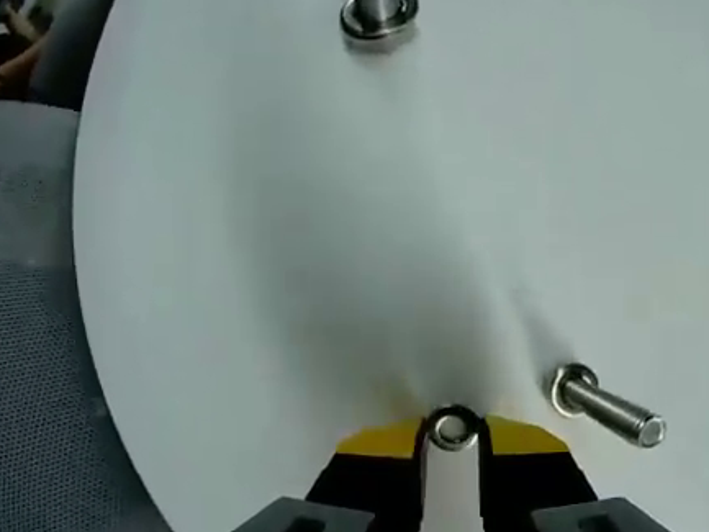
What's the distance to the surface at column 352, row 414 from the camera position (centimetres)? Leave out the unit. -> 12.5
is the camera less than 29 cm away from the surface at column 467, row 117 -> Yes.
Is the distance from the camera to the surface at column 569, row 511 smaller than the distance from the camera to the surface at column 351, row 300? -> Yes.
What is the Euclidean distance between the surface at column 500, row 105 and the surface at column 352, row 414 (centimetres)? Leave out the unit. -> 14.0
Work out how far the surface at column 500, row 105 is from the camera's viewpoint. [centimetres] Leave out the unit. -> 12.6
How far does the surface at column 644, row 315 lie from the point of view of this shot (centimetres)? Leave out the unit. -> 10.3
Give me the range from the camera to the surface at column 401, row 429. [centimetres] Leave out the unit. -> 9.5
